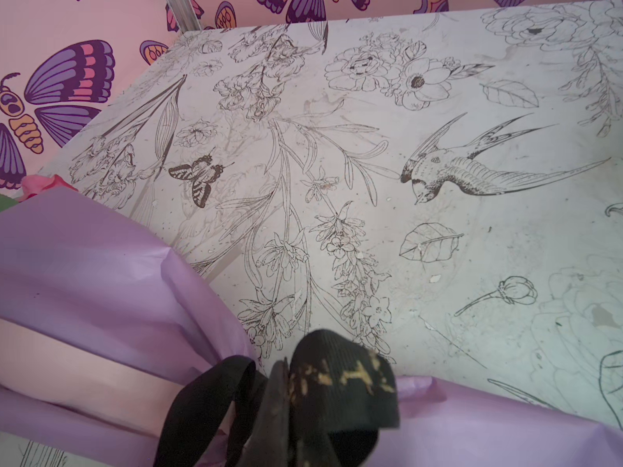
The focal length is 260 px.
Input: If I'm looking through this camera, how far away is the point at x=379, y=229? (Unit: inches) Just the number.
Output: 9.1
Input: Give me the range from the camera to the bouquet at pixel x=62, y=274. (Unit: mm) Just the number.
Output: 157
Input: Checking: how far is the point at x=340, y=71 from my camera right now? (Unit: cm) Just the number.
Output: 36.8
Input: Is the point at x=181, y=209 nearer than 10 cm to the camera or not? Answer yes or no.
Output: no
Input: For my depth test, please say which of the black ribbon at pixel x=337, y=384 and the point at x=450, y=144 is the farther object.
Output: point at x=450, y=144
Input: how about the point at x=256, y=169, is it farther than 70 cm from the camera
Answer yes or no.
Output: no
